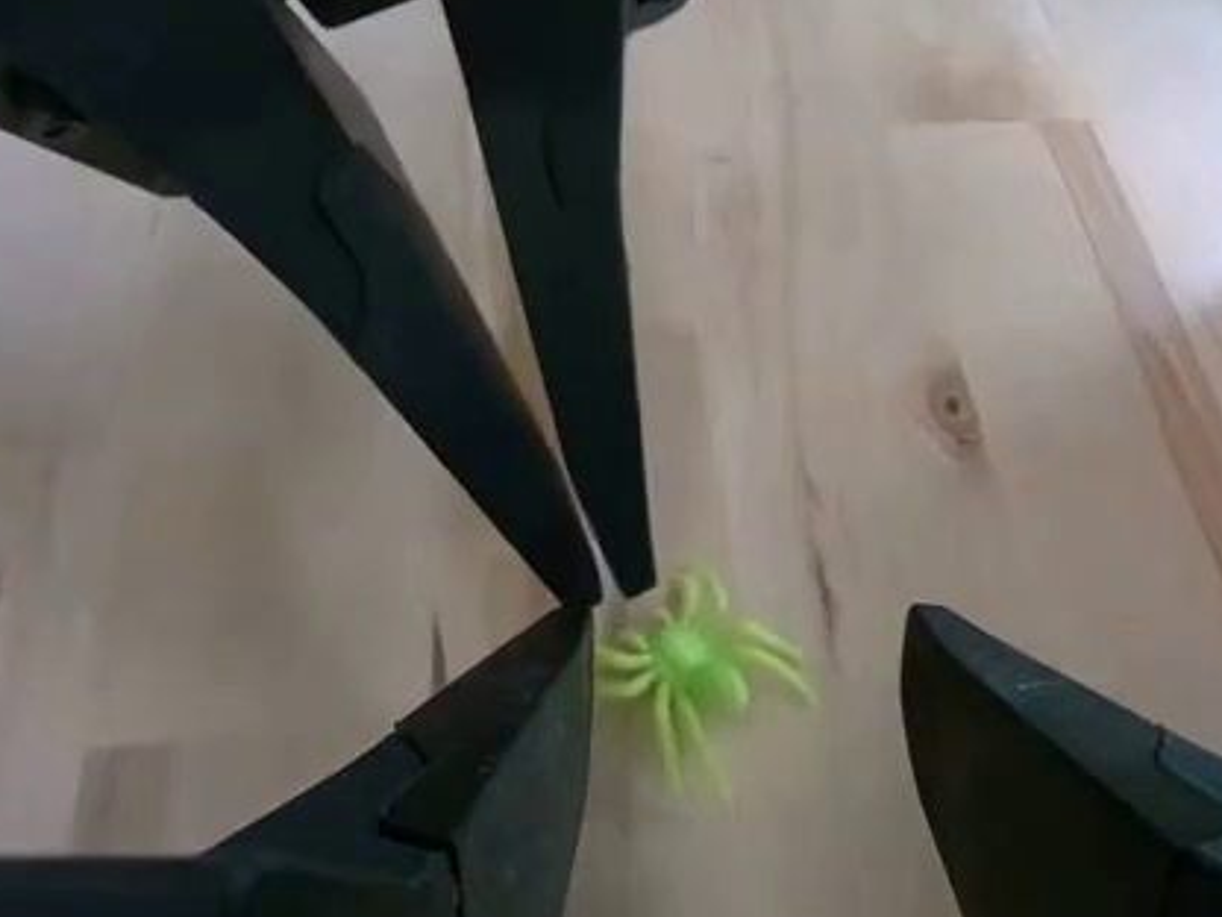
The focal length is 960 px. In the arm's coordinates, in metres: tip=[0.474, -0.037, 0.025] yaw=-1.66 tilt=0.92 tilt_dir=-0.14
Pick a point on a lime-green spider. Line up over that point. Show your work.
Lime-green spider: pixel (680, 662)
Spot straight below the gripper: (746, 728)
Gap right in the picture ≈ -0.009 m
Gap up in the picture ≈ 0.008 m
Picture right, in the arm's axes = (cos(yaw), sin(yaw)) = (cos(-1.66), sin(-1.66)) = (-0.089, -0.996)
Picture up, in the arm's axes = (-sin(yaw), cos(yaw)) = (0.996, -0.089)
Move = gap right * picture right + gap up * picture up = -0.009 * (-0.089, -0.996) + 0.008 * (0.996, -0.089) = (0.009, 0.008) m
New position = tip + move = (0.474, -0.037) + (0.009, 0.008) = (0.483, -0.029) m
Distance to move = sqrt(0.009^2 + 0.008^2) = 0.012 m
Lined up before moving (within 0.02 m)? 0.012 < 0.02, so yes
